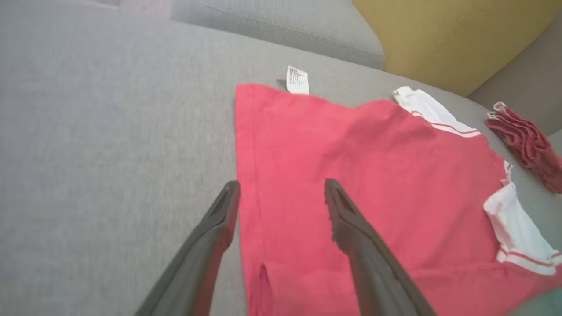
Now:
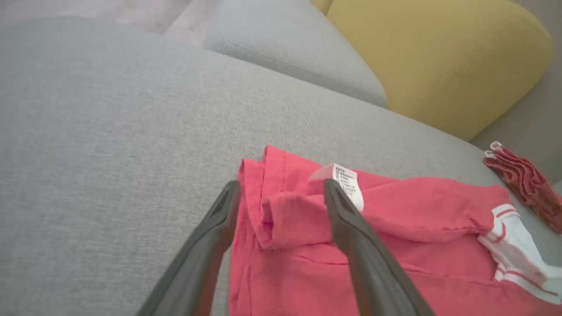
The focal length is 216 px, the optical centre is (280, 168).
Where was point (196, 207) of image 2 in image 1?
hidden
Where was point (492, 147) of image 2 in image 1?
[495, 107]
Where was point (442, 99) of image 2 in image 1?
[444, 53]
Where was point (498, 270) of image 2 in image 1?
[501, 250]
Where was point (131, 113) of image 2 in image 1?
[100, 134]
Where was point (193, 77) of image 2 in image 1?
[166, 68]
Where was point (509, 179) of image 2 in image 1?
[511, 142]
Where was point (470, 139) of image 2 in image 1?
[468, 94]
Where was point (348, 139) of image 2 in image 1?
hidden
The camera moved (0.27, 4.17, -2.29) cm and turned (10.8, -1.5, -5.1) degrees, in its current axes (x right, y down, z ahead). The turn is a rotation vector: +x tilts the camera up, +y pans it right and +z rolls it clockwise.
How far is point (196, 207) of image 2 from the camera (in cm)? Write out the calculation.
Match in image 1: hidden, so can't triangulate
Depth ~ 15.5 cm
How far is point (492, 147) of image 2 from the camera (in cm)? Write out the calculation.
Match in image 1: (495, 107)
Lens distortion: too large to triangulate
Depth ~ 45.1 cm
